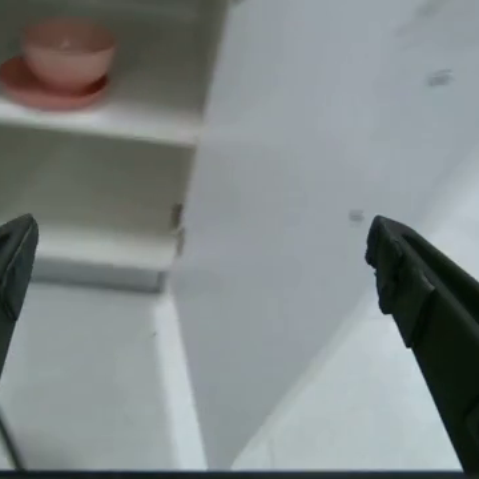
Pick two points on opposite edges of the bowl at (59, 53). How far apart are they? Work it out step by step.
Real size ≈ 12.2 cm
Edges: (22, 50), (111, 59)
Size in pixels = √((111 − 22)² + (59 − 50)²) = 89 px
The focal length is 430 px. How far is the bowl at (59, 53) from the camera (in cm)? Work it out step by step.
Distance = focal length × real size ÷ size in pixels = 430 × 12.2 ÷ 89 = 58.9 cm
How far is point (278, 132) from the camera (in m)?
0.412
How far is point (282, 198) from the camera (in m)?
0.412
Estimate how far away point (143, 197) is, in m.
0.889
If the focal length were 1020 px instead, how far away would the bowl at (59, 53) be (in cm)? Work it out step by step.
Distance = focal length × real size ÷ size in pixels = 1020 × 12.2 ÷ 89 = 139.8 cm
